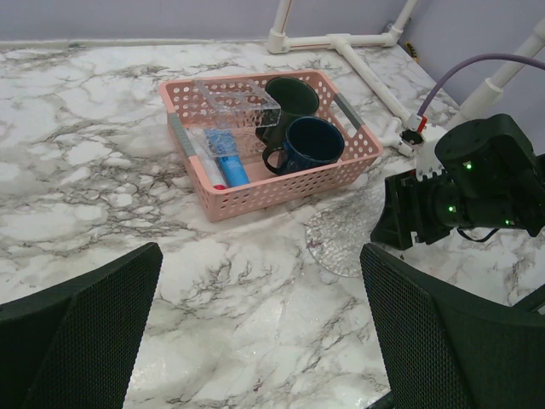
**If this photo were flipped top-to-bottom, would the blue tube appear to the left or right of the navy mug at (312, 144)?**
left

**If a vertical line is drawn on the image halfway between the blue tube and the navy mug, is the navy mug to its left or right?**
right

